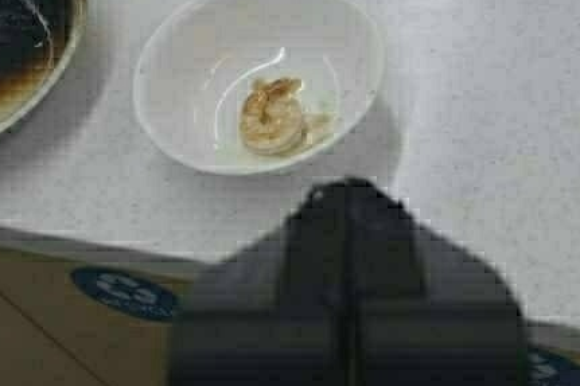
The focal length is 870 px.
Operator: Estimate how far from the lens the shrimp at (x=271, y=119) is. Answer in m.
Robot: 0.478
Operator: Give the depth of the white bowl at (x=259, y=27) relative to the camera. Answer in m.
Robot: 0.511
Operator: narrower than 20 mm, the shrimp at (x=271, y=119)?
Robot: No.
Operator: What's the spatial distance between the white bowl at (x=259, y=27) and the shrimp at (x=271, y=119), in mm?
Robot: 65
